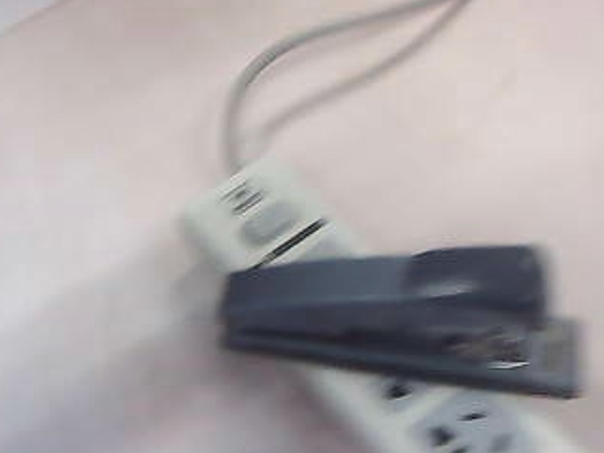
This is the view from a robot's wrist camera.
The camera depth at point (404, 4) is 50 centimetres.
From where the picture was taken, point (382, 425) is about 32 centimetres away.
The camera is separated from the strip @ (425, 448) by 31 centimetres.
Measured from the camera, point (6, 446) is 36 centimetres away.
Comparing point (278, 404) and point (0, 176), the smaller distance from the camera belongs to point (278, 404).
